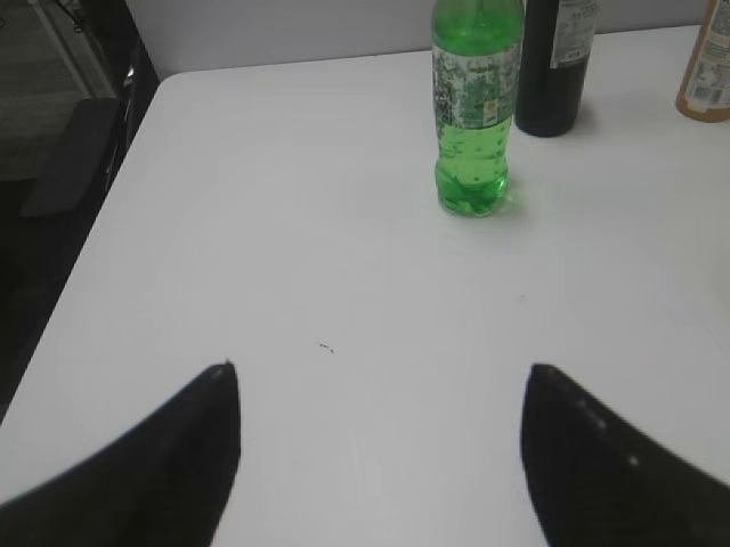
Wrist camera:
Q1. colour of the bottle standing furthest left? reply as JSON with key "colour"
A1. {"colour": "green"}

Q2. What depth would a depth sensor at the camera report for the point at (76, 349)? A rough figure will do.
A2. 42 cm.

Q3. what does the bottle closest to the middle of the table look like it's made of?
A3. clear tinted plastic

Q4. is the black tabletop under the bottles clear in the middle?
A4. the tabletop is white, not black

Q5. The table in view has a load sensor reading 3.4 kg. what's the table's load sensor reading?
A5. 3.4 kg

